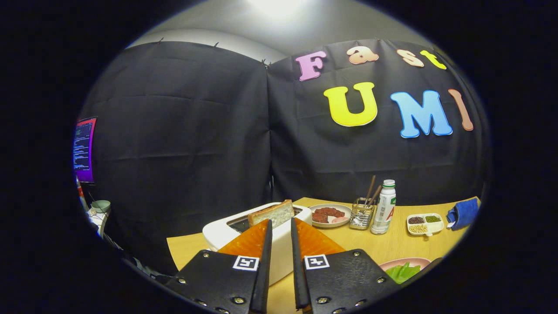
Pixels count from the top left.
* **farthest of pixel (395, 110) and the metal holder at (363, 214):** Pixel (395, 110)
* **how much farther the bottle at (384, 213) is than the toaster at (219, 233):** 6 inches
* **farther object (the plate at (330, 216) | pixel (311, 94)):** Pixel (311, 94)
